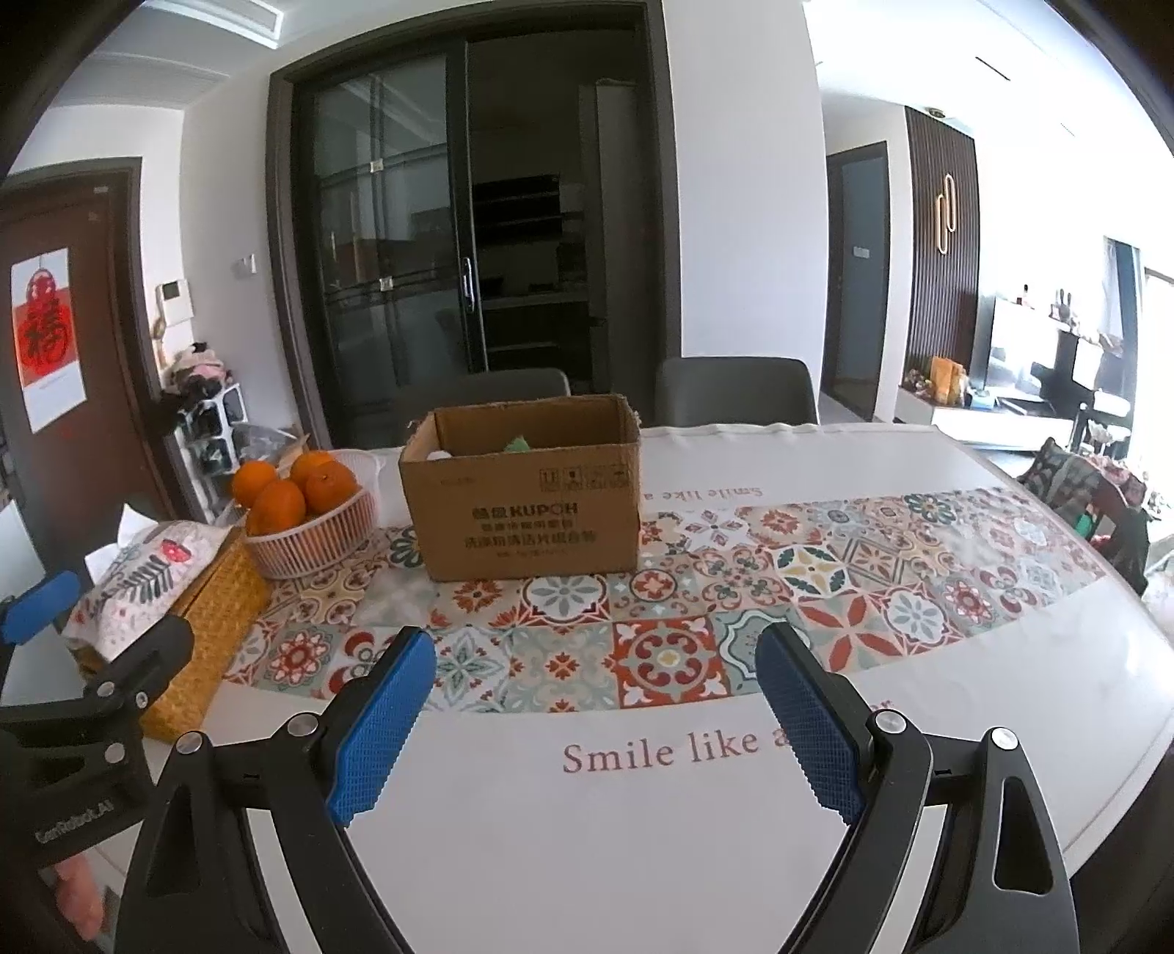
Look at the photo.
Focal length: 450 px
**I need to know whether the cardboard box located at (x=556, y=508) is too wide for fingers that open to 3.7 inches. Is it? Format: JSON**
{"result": true}

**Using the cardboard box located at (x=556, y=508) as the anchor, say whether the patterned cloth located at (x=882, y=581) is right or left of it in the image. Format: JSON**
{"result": "right"}

